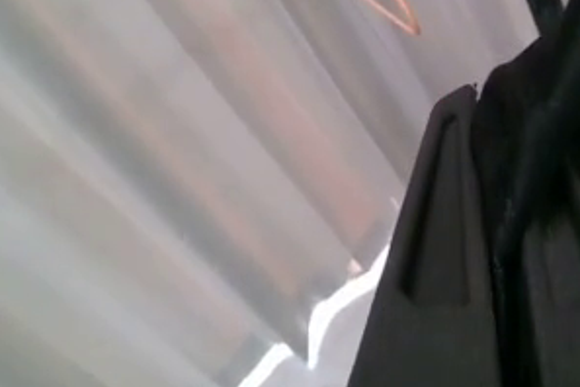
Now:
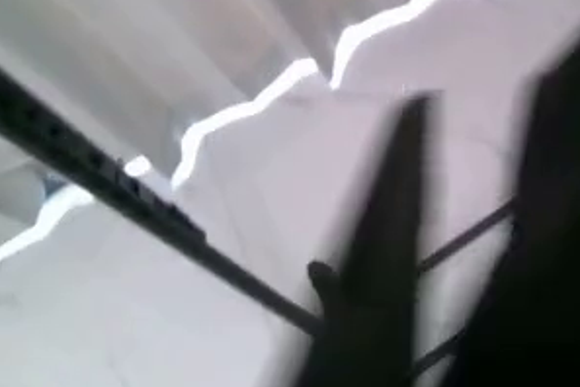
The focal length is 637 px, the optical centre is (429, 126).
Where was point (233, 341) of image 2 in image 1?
out of view
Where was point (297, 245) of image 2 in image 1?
out of view
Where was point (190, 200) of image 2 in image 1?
out of view
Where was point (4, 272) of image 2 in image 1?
out of view
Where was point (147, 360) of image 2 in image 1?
out of view
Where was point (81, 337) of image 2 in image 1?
out of view
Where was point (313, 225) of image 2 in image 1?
out of view
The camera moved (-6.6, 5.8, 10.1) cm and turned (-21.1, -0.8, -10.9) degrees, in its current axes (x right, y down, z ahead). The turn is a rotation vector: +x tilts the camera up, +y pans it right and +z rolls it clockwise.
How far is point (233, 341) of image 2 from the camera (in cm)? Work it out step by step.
In image 1: out of view, so can't triangulate
Depth ≈ 111.9 cm
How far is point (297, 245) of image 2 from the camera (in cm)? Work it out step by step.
In image 1: out of view, so can't triangulate
Depth ≈ 120.2 cm
